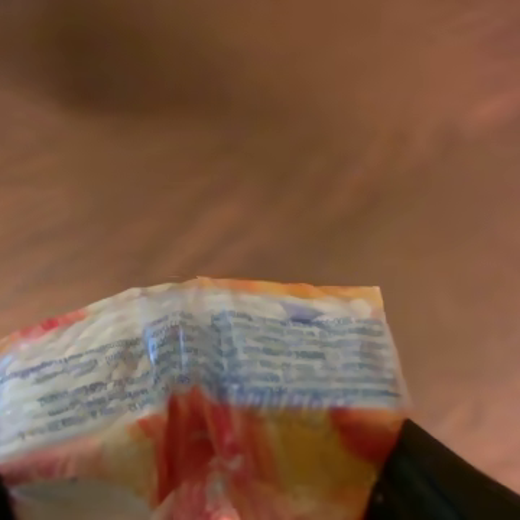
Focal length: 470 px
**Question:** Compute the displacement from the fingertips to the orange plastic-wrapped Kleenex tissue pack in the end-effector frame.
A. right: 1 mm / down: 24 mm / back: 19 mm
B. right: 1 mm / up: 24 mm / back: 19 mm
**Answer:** B

